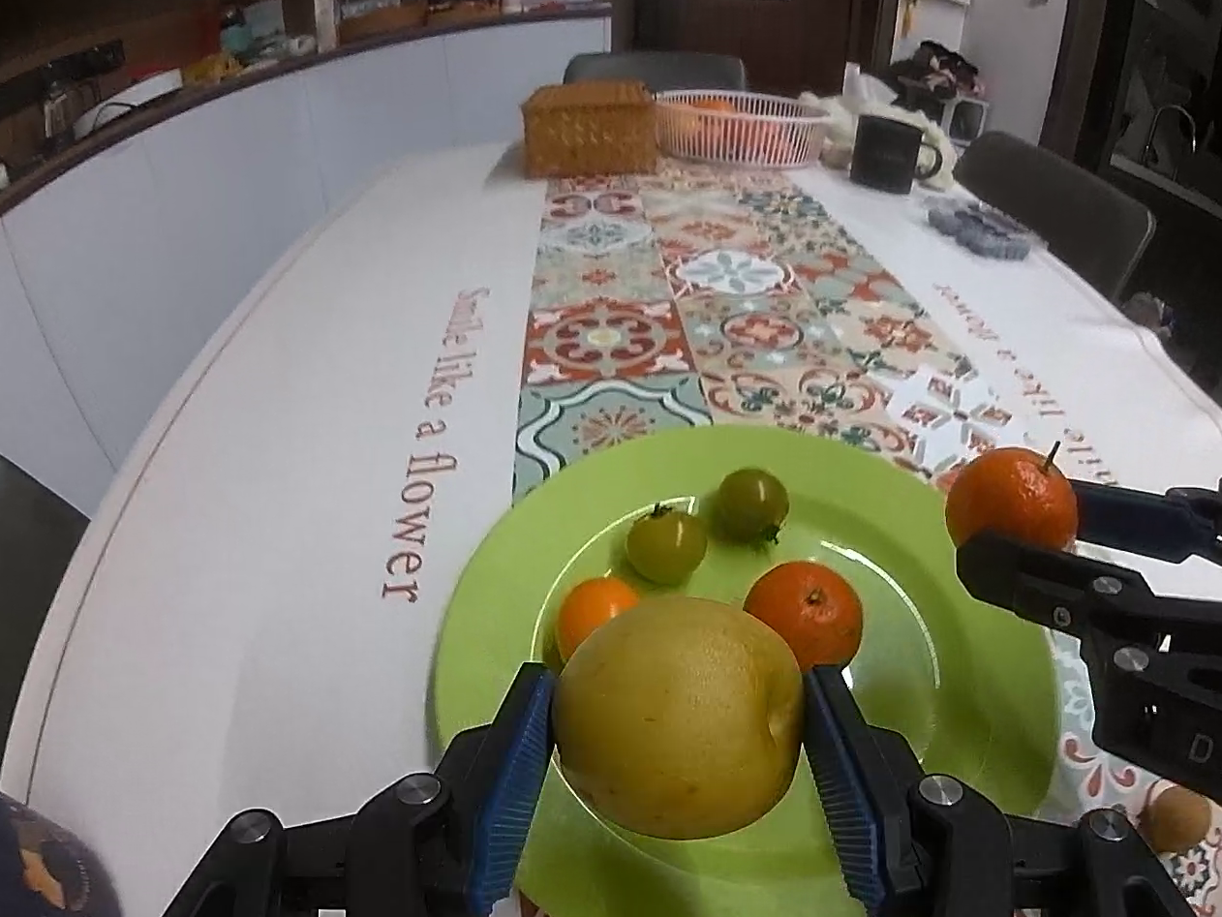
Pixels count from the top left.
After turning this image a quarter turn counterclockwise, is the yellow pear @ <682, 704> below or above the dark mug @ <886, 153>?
Below
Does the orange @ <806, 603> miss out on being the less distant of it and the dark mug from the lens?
No
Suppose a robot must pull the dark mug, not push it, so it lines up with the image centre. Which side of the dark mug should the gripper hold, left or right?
Left
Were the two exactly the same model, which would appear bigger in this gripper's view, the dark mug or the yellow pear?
The yellow pear
